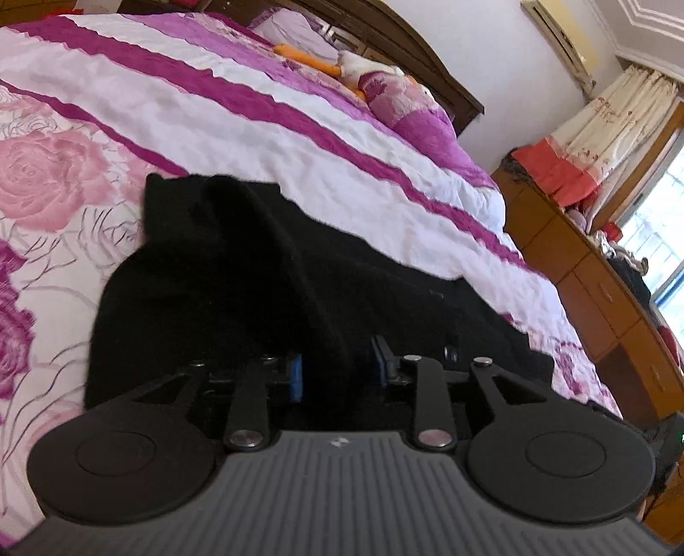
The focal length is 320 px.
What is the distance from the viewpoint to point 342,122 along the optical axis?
65.6 cm

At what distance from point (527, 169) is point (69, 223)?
255.8cm

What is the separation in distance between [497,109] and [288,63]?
1.707 m

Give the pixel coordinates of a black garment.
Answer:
(265, 274)

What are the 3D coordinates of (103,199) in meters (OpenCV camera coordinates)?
(-0.155, -0.045, 0.163)

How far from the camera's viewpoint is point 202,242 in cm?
16.0

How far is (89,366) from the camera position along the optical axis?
0.101 meters

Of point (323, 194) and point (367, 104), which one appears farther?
point (367, 104)

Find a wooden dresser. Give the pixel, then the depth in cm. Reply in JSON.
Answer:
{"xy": [599, 278], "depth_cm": 133.1}

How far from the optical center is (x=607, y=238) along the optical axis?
1620 mm

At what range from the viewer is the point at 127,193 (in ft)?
0.599

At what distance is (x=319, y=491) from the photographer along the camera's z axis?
1.79 inches

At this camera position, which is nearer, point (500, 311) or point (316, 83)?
point (500, 311)

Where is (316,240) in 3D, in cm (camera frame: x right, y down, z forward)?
(-2.2, -2.4, 27.2)

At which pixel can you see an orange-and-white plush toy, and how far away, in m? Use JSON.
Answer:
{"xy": [351, 64], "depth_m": 1.284}

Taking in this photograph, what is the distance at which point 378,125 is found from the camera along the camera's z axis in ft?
2.932

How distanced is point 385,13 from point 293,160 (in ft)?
6.179

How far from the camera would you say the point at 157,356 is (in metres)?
0.119

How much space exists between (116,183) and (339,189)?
0.249 meters

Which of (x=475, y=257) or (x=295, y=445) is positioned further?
(x=475, y=257)
